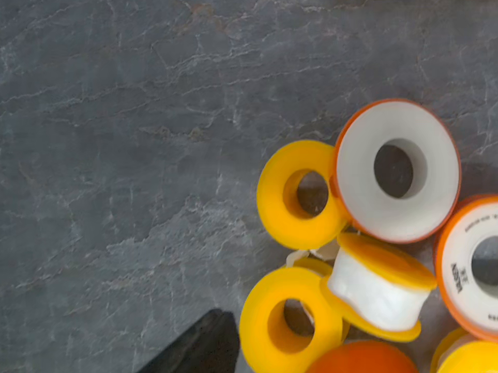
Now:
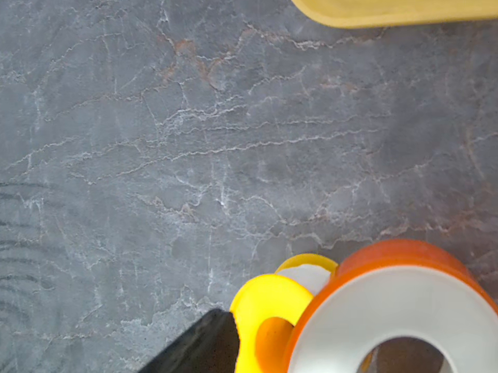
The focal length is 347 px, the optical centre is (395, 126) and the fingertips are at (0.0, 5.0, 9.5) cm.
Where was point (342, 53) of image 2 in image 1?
[337, 14]
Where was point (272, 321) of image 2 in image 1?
[301, 173]
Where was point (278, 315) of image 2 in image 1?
[303, 168]
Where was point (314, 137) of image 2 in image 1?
[316, 67]
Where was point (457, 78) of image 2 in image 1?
[411, 27]
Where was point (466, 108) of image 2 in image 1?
[417, 43]
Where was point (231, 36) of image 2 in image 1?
[248, 2]
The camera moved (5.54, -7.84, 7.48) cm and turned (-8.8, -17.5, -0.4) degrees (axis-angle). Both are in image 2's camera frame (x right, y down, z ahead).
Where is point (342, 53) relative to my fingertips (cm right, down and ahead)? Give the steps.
In image 1: (337, 14)
Lens distortion: small
With the camera's turn undone = (337, 14) rotated by (8.8, 17.5, 0.4) degrees = (445, -48)
Parallax in x = 445 - 342 = 103 px
Pixels from centre = 445 - 395 = 50 px
Depth = (focal length * move right - pixels from centre * move ahead) / parallax = (347 * 5.54 - 50 * 7.48) / 103 = (1922.38 - 374) / 103 = 1548.38 / 103 = 15.0 cm
Right of the camera ≈ -2.3 cm
Down from the camera ≈ -2.9 cm
Offset = (right, down, depth) - fingertips = (-2.3, -2.9, 15.0) - (0.0, 5.0, 9.5) = (-2.3, -7.9, 5.5) cm
If I closed now, would that point be between the fingertips? no
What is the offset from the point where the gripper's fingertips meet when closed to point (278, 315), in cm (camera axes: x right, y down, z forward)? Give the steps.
In image 1: (303, 168)
Lens distortion: small
With the camera's turn undone = (303, 168) rotated by (8.8, 17.5, 0.4) degrees = (411, 113)
Parallax in y = 113 - 315 = -202 px
Pixels from centre = 113 - 126 = -13 px
Depth = (focal length * move down - pixels from centre * move ahead) / parallax = (347 * (-7.84) - (-13) * 7.48) / (-202) = (-2720.48 - (-97.24)) / (-202) = -2623.24 / (-202) = 13.0 cm
Right of the camera ≈ -4.4 cm
Down from the camera ≈ 6.7 cm
Offset = (right, down, depth) - fingertips = (-4.4, 6.7, 13.0) - (0.0, 5.0, 9.5) = (-4.4, 1.7, 3.5) cm
If I closed now, would that point be between the fingertips? no
